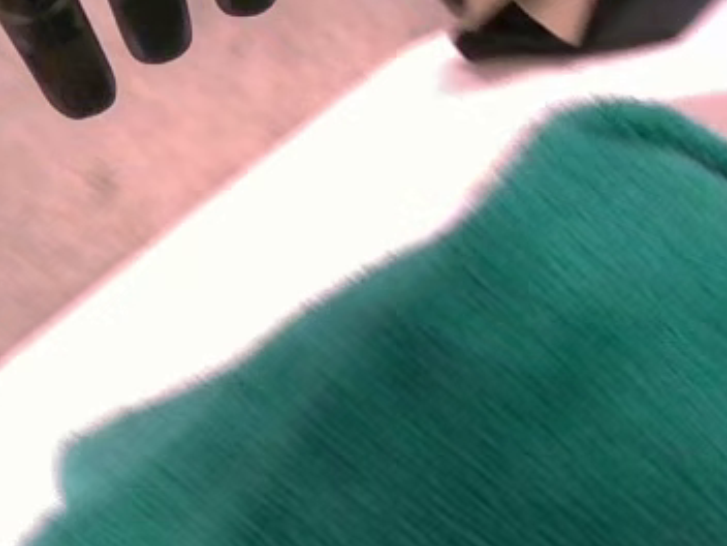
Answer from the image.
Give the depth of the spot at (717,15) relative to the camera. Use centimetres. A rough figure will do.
roughly 55 centimeters
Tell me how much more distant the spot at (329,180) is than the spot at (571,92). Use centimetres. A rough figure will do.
roughly 9 centimeters
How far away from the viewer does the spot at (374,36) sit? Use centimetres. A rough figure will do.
roughly 96 centimeters
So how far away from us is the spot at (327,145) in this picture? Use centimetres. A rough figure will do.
roughly 76 centimeters
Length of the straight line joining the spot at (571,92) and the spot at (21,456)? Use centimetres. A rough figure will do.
roughly 44 centimeters
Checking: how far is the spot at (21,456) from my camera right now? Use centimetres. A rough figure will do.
roughly 51 centimeters
